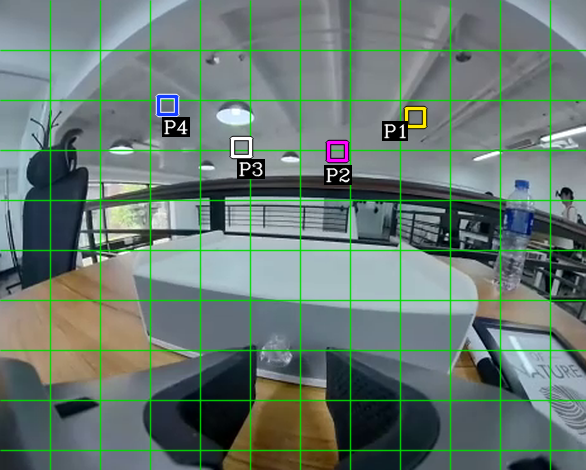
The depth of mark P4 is 3.78 metres.
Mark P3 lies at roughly 6.30 metres from the camera.
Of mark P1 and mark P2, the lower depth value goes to mark P1.
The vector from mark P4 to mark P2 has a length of 4.88 metres.
